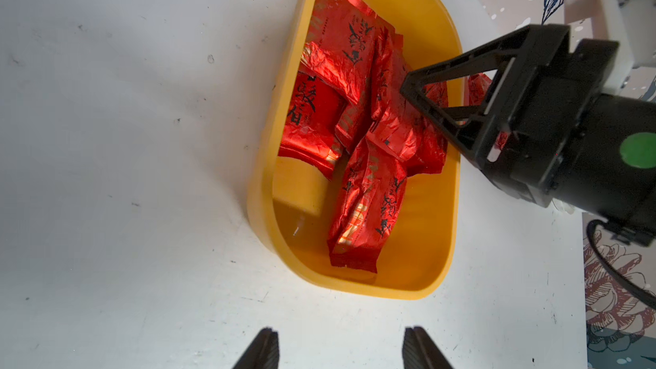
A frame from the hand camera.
fingertips to the shallow yellow-orange plastic storage box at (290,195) along approach axis - 12 cm.
sideways alignment to the shallow yellow-orange plastic storage box - 4 cm left.
